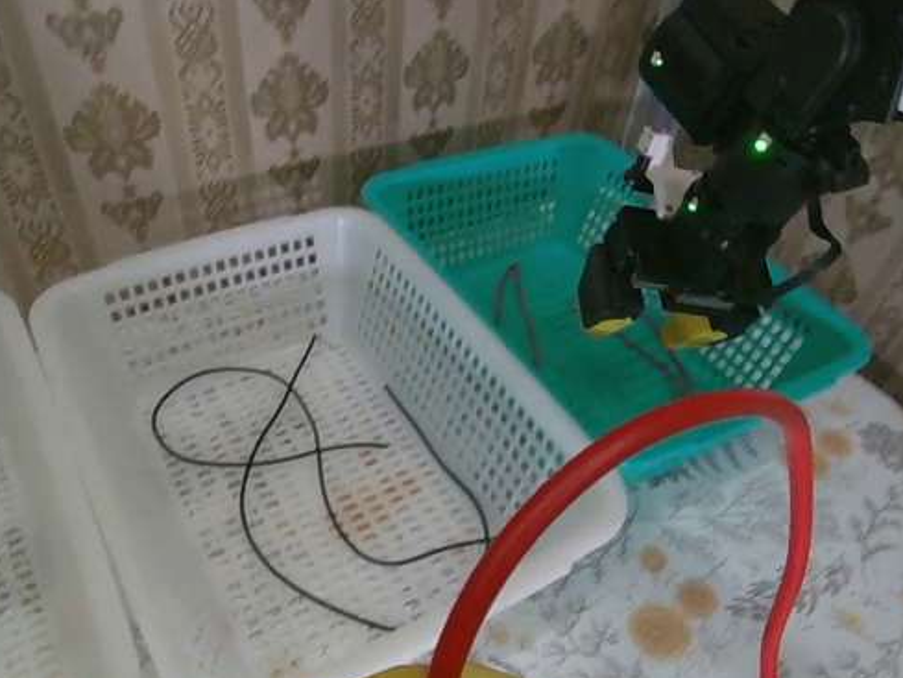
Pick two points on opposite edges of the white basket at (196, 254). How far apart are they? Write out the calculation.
Real size ≈ 26.5 cm
Edges: (102, 525), (523, 366)
Size in the image = √((523 - 102)² + (525 - 366)²) = 450 px
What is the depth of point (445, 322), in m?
0.506
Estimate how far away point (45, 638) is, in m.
0.431
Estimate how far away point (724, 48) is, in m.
0.371
